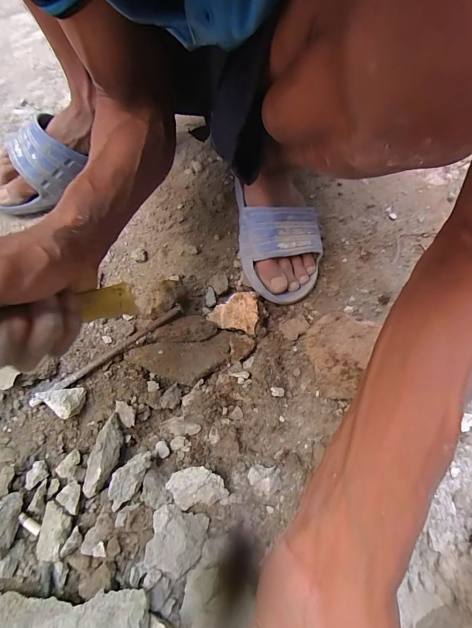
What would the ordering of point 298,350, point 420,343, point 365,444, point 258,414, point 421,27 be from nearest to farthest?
1. point 421,27
2. point 365,444
3. point 420,343
4. point 258,414
5. point 298,350

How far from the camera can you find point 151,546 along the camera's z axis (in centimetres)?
28.8

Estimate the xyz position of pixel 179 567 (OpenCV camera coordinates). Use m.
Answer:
(-0.051, 0.231, 0.291)

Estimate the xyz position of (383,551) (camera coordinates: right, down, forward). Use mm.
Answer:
(69, 111, 149)

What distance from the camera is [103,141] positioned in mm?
310

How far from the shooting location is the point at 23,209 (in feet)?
1.487

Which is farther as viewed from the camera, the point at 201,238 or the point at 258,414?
the point at 201,238

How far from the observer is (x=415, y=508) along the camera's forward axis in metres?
0.160

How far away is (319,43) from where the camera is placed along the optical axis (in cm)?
16.1

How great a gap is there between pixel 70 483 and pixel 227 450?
0.157m

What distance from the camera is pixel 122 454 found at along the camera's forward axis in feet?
1.102

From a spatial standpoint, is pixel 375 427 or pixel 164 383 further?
pixel 164 383

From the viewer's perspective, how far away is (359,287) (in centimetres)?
44.3

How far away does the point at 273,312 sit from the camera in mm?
425

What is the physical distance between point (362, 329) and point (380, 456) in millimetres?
214

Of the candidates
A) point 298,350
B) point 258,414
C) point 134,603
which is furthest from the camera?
point 298,350

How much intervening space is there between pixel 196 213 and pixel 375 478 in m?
0.433

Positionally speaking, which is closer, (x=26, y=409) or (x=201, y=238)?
(x=26, y=409)

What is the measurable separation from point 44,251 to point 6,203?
339 millimetres

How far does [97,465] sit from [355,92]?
352 millimetres

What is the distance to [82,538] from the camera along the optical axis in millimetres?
287

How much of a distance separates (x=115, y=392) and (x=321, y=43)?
36.1 centimetres

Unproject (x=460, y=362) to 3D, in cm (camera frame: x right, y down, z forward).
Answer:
(13.3, 2.9, 18.9)
